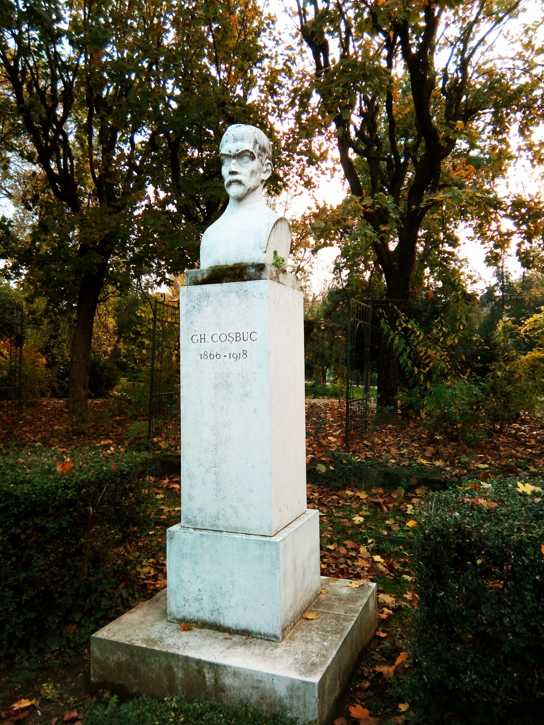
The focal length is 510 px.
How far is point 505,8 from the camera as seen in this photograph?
9.34 m

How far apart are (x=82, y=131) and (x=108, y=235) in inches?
163

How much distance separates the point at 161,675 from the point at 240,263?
246 cm

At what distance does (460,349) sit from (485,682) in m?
10.7

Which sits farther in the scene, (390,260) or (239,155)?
(390,260)

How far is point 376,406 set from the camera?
10.3 metres

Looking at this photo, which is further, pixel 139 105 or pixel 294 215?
pixel 294 215

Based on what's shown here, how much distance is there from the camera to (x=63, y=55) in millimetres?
11383

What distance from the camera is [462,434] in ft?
26.8

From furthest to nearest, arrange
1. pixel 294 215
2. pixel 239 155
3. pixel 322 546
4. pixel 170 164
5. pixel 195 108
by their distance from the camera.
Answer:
pixel 294 215 > pixel 170 164 > pixel 195 108 > pixel 322 546 > pixel 239 155

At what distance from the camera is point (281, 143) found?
1102 centimetres

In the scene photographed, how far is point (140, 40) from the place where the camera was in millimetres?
8953

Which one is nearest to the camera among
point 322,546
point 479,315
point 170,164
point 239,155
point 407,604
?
point 239,155

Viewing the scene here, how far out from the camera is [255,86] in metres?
11.1

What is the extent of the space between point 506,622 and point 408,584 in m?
2.33

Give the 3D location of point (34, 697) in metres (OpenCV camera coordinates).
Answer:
(-1.41, 1.99, 3.01)

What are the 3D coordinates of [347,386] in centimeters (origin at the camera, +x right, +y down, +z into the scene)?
(117, 38, 787)

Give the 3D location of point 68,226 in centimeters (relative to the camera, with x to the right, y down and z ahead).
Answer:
(-428, -287, 1068)

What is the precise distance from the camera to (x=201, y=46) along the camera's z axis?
9.60 metres

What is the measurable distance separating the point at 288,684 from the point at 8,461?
249 cm

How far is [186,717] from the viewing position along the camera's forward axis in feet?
8.29

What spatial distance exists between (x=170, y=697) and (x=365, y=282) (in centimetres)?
1349

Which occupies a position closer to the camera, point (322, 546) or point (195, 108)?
point (322, 546)
